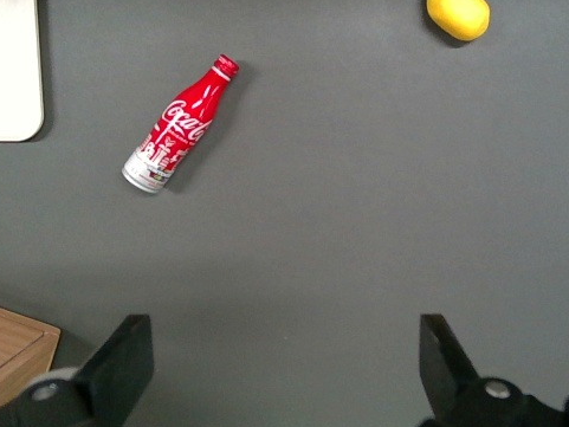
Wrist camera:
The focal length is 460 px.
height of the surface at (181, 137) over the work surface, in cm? 4.3 centimeters
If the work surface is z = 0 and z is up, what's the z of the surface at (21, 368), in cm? 7.5 centimeters
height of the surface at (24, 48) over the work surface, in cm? 0.0 centimeters
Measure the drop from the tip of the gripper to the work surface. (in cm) 43.3 centimeters
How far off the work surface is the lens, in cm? 58.0 centimeters
